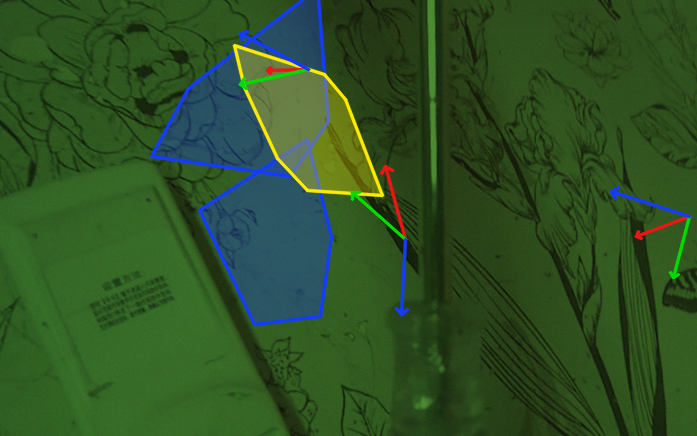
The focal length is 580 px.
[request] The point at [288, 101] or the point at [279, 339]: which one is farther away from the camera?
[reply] The point at [288, 101]
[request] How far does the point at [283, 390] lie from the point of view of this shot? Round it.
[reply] Approximately 23 centimetres
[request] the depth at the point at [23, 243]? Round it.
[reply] Approximately 21 centimetres
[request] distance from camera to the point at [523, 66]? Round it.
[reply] Approximately 35 centimetres
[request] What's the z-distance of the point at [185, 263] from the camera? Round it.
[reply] Approximately 22 centimetres
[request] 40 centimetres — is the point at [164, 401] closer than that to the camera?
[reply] Yes
